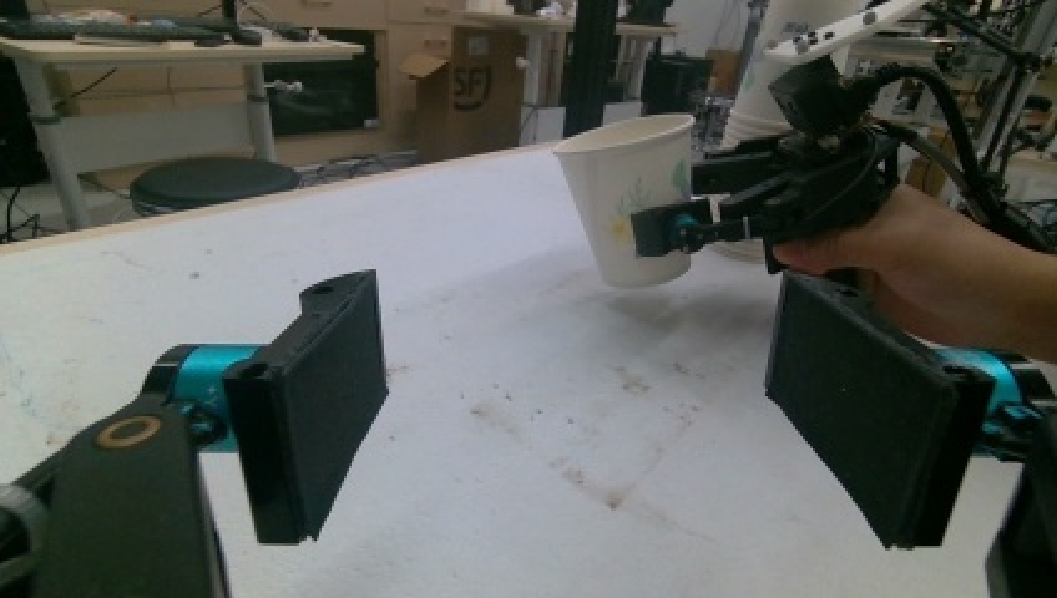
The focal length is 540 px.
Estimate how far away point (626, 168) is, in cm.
27.0
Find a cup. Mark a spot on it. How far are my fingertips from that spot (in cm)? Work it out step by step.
Where the fingertips would meet: at (578, 328), depth: about 11.2 cm
Cup: at (626, 160), depth: about 26.9 cm
Forward = object depth - fingertip depth = 26.9 - 11.2 = 15.7 cm
Right of the fingertips: about 3.9 cm
Down from the fingertips: about -7.4 cm
Total distance = sqrt(forward^2 + right^2 + down^2) = sqrt(15.7^2 + 3.9^2 + (-7.4)^2) = 17.8 cm
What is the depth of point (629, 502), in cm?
19.5
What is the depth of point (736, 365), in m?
0.280
